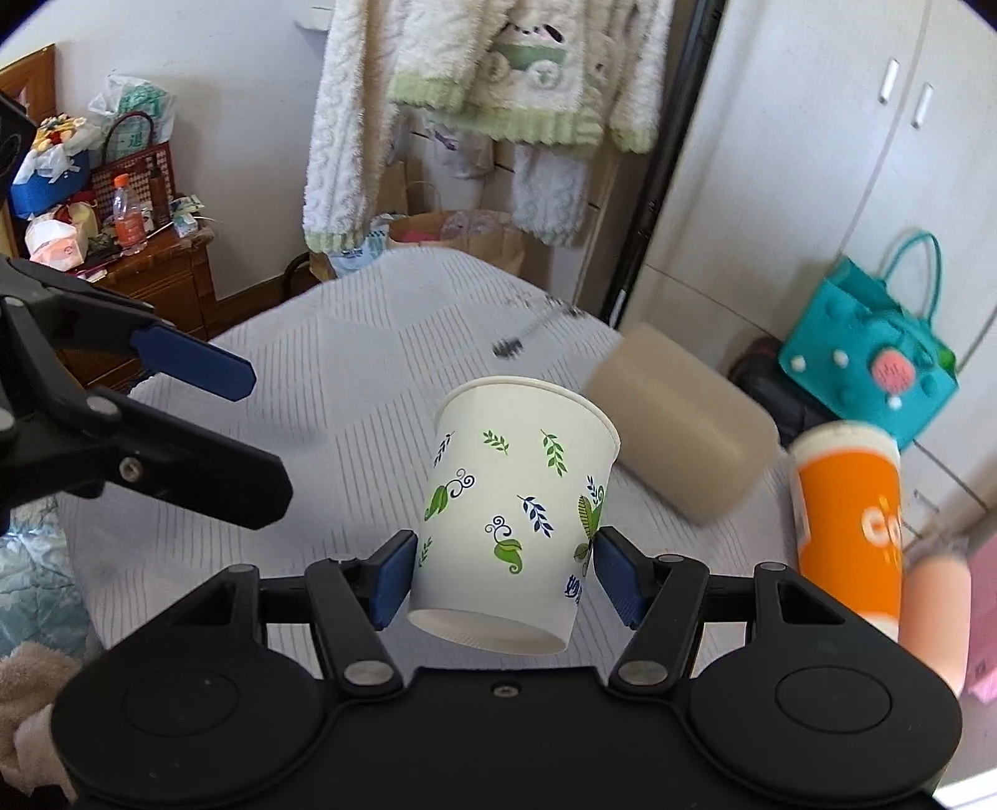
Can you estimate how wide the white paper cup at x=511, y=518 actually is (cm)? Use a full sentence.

The estimated width of the white paper cup at x=511, y=518 is 5.1 centimeters.

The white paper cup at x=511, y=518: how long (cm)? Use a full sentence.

From one end to the other, the white paper cup at x=511, y=518 is roughly 8.5 centimeters.

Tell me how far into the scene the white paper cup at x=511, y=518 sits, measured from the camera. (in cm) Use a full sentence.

The white paper cup at x=511, y=518 is at a depth of 12.4 centimeters.

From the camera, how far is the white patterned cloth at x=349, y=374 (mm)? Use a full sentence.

From where the picture was taken, the white patterned cloth at x=349, y=374 is about 290 millimeters away.

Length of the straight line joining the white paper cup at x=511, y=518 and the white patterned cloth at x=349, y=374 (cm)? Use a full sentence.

In the real scene, the white paper cup at x=511, y=518 and the white patterned cloth at x=349, y=374 are separated by 20.5 centimeters, point to point.

